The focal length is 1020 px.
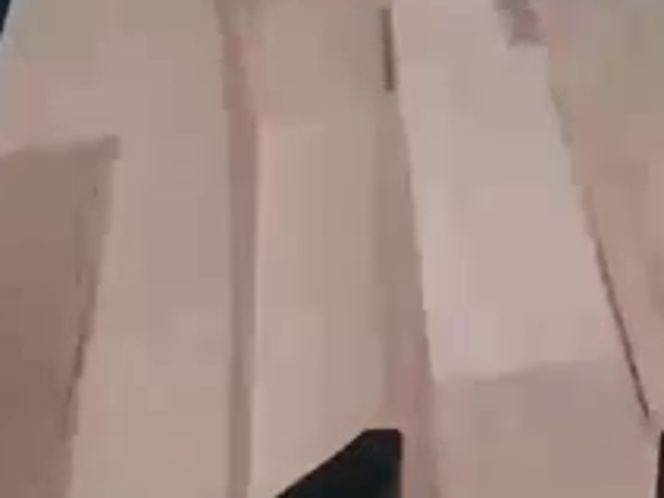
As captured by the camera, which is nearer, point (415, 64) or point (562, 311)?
point (562, 311)

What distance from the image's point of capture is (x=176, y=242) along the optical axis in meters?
0.290

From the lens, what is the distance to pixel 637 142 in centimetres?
26.8

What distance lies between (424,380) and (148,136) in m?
0.131

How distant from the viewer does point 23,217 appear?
1.030 feet

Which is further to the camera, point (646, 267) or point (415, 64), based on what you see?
point (415, 64)

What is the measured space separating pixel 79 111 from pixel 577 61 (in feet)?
0.521

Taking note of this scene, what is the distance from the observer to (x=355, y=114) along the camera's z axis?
0.304m

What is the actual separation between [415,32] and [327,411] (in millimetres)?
136

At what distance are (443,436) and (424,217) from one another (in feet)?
0.220

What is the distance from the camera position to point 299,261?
274mm

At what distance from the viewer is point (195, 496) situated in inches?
9.32

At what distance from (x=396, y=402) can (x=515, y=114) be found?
0.316 feet

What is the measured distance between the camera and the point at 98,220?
30.4 centimetres

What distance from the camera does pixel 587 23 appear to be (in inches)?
11.92

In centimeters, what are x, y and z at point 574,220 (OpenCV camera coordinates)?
(6.3, -0.7, 25.8)

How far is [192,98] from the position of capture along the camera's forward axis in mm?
329

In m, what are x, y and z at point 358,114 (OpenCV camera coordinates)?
(0.009, -0.040, 0.304)

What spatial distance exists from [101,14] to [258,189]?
117 millimetres

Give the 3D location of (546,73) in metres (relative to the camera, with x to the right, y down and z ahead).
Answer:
(0.063, -0.051, 0.294)
